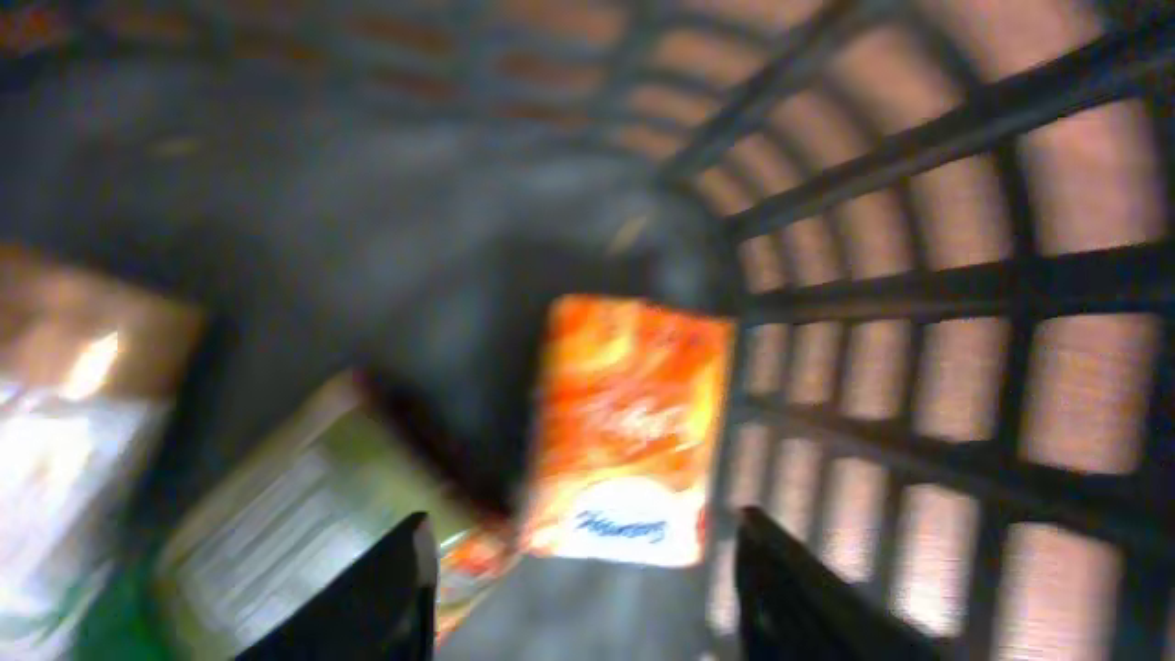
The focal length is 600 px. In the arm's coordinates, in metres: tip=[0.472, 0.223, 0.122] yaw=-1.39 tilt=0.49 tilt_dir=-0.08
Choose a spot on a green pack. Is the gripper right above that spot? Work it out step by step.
Green pack: at (276, 533)
Where the gripper would land: (549, 453)
Gap right in the picture ≈ -0.058 m
Gap up in the picture ≈ -0.008 m
Picture right, in the arm's axes = (cos(yaw), sin(yaw)) = (cos(-1.39), sin(-1.39)) = (0.180, -0.984)
Picture up, in the arm's axes = (-sin(yaw), cos(yaw)) = (0.984, 0.180)
Move = gap right · picture right + gap up · picture up = -0.058 · (0.180, -0.984) + (-0.008) · (0.984, 0.180) = (-0.018, 0.056) m
Goal = tip + move = (0.472, 0.223) + (-0.018, 0.056) = (0.454, 0.279) m
Distance to move = √((-0.018)² + 0.056²) = 0.059 m
Lined up (within 0.02 m)? 0.059 ≥ 0.02, so no
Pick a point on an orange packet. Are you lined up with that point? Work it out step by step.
Orange packet: at (625, 432)
Where the gripper would land: (549, 453)
Gap right in the picture ≈ 0.021 m
Gap up in the picture ≈ 0.006 m
Picture right, in the arm's axes = (cos(yaw), sin(yaw)) = (cos(-1.39), sin(-1.39)) = (0.180, -0.984)
Picture up, in the arm's axes = (-sin(yaw), cos(yaw)) = (0.984, 0.180)
Move = gap right · picture right + gap up · picture up = 0.021 · (0.180, -0.984) + 0.006 · (0.984, 0.180) = (0.010, -0.020) m
Goal = tip + move = (0.472, 0.223) + (0.010, -0.020) = (0.482, 0.203) m
Distance to move = √(0.010² + (-0.020)²) = 0.022 m
Lined up (within 0.02 m)? 0.022 ≥ 0.02, so no
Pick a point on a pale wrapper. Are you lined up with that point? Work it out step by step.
Pale wrapper: at (76, 441)
Where the gripper would land: (549, 453)
Gap right in the picture ≈ -0.112 m
Gap up in the picture ≈ 0.007 m
Picture right, in the arm's axes = (cos(yaw), sin(yaw)) = (cos(-1.39), sin(-1.39)) = (0.180, -0.984)
Picture up, in the arm's axes = (-sin(yaw), cos(yaw)) = (0.984, 0.180)
Move = gap right · picture right + gap up · picture up = -0.112 · (0.180, -0.984) + 0.007 · (0.984, 0.180) = (-0.013, 0.111) m
Goal = tip + move = (0.472, 0.223) + (-0.013, 0.111) = (0.459, 0.334) m
Distance to move = √((-0.013)² + 0.111²) = 0.112 m
Lined up (within 0.02 m)? 0.112 ≥ 0.02, so no
